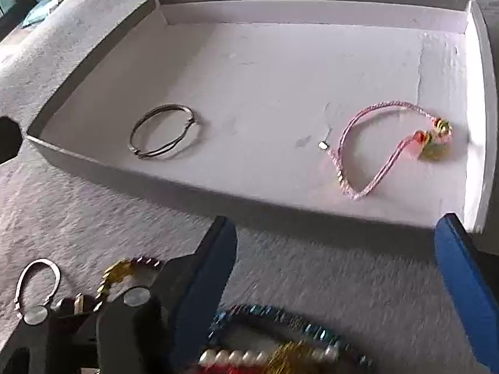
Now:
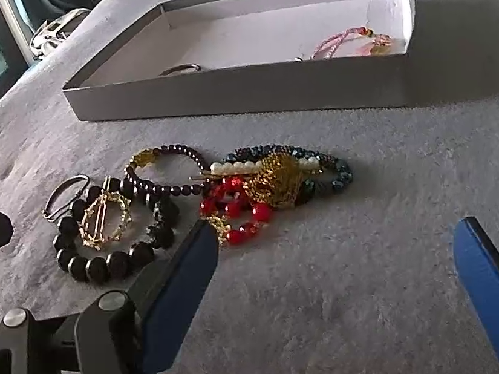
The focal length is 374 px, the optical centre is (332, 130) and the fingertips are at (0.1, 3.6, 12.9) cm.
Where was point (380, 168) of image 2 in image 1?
[411, 372]
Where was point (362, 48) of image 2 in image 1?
[411, 142]
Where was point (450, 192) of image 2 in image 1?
out of view
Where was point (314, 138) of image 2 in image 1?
[333, 304]
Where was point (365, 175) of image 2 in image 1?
out of view
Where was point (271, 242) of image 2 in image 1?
out of view
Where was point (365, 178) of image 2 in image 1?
out of view
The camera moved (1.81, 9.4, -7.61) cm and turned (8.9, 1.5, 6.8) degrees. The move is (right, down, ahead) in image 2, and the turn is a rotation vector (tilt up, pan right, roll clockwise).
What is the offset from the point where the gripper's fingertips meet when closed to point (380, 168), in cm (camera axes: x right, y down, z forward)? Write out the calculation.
Match in image 1: (411, 372)
Lens distortion: too large to triangulate
Estimated depth ≈ 19.1 cm
Right of the camera = (x - centre x) × depth / focal length = (380 - 332) × 19.1 / 374 = 2.5 cm
Down from the camera = (y - centre y) × depth / focal length = (168 - 130) × 19.1 / 374 = 1.9 cm
From the fingertips = (right, down, depth) - fingertips = (2.5, 1.9, 19.1) - (0.1, 3.6, 12.9) = (2.4, -1.7, 6.2) cm
Between the fingers? no
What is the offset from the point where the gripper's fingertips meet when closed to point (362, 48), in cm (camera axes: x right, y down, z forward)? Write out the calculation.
Match in image 1: (411, 142)
Lens distortion: small
Corrected for the turn = (411, 142) rotated by (-8.9, -1.5, -6.8) degrees = (406, 192)
Parallax in y = 192 - 48 = 144 px
Pixels from centre = 192 - 130 = 62 px
Depth = (focal length × move down - pixels from centre × move ahead) / parallax = (374 × 9.4 - 62 × (-7.61)) / 144 = (3515.6 - (-471.82)) / 144 = 3987.42 / 144 = 27.7 cm
Right of the camera = (x - centre x) × depth / focal length = (362 - 332) × 27.7 / 374 = 2.2 cm
Down from the camera = (y - centre y) × depth / focal length = (48 - 130) × 27.7 / 374 = -6.1 cm
From the fingertips = (right, down, depth) - fingertips = (2.2, -6.1, 27.7) - (0.1, 3.6, 12.9) = (2.1, -9.7, 14.8) cm
Between the fingers? no
